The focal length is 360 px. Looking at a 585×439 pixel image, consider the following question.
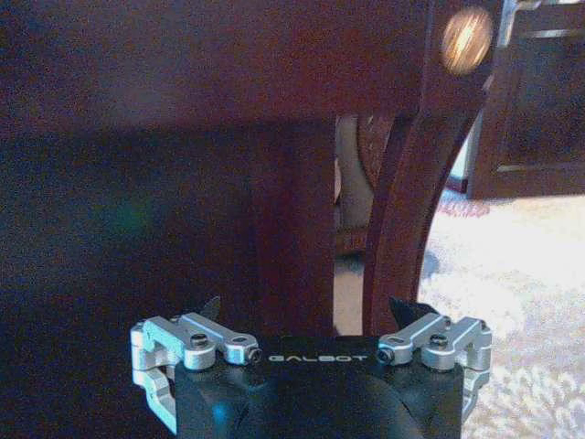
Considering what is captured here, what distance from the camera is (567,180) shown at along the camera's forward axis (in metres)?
1.898

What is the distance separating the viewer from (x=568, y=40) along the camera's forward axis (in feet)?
5.407

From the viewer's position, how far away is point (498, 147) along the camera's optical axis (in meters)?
1.844

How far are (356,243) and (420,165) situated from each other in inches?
33.77

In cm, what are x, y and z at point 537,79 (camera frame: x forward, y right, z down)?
(170.8, 119.8, -68.6)

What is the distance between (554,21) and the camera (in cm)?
161.3

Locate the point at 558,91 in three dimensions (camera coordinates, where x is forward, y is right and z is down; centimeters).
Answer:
(173.1, 131.6, -63.2)

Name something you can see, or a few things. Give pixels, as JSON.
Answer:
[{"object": "curved table leg", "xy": [402, 202]}]

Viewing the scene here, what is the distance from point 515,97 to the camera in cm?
174.1

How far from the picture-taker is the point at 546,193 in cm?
192.5

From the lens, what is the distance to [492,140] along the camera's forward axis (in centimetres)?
183.0

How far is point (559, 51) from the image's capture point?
1664mm
